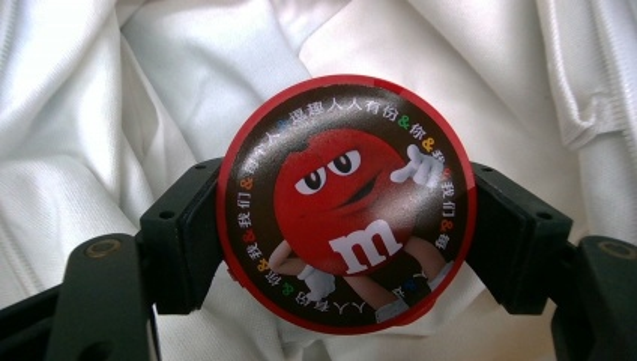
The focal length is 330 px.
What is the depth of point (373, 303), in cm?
7.6
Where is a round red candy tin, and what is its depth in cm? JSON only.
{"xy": [346, 187], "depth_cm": 7.5}
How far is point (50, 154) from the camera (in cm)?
12.3
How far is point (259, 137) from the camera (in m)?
0.076
